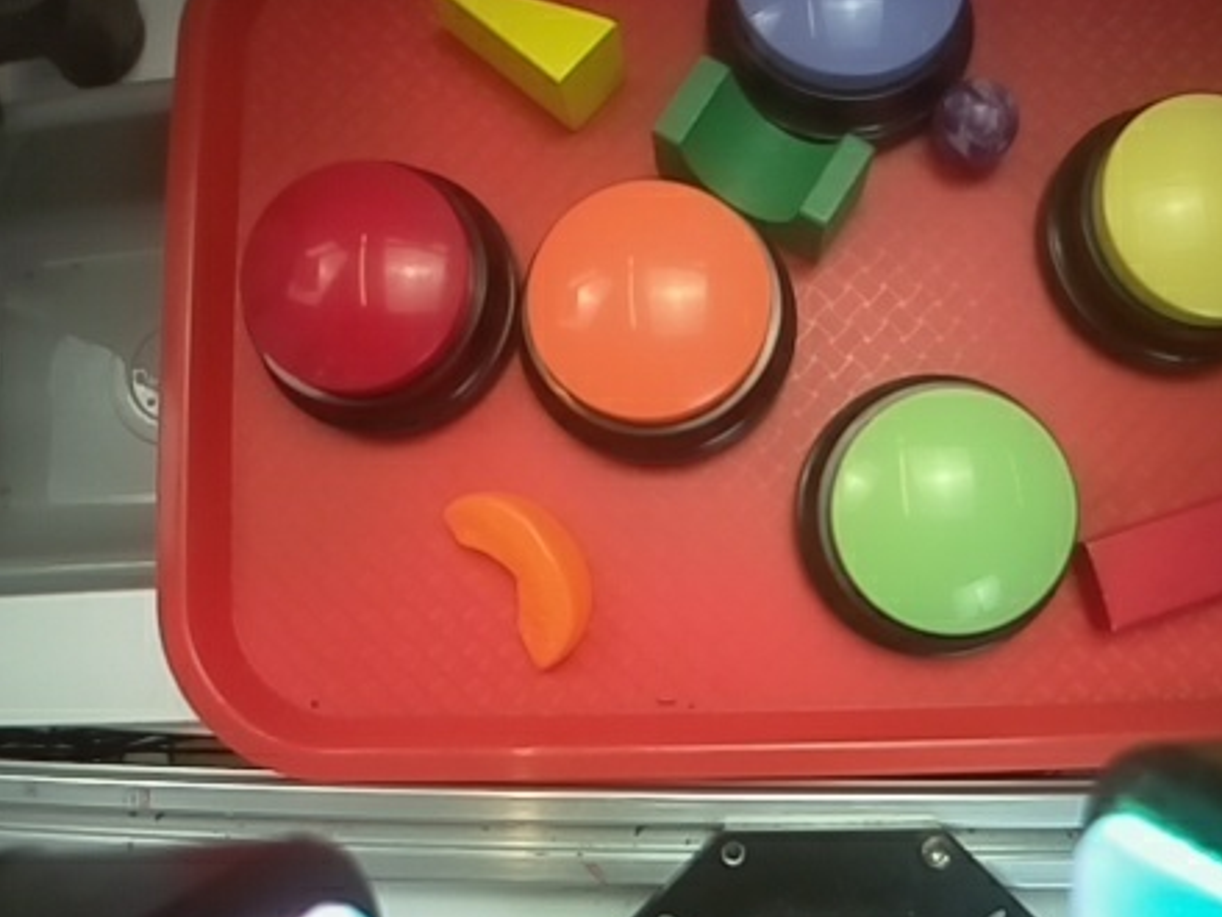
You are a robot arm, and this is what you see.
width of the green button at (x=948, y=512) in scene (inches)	2.8
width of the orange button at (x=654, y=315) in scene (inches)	2.8
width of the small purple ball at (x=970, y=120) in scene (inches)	1.0
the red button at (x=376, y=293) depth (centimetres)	25.3
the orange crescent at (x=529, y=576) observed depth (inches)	10.8
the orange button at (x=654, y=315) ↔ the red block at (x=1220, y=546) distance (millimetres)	188
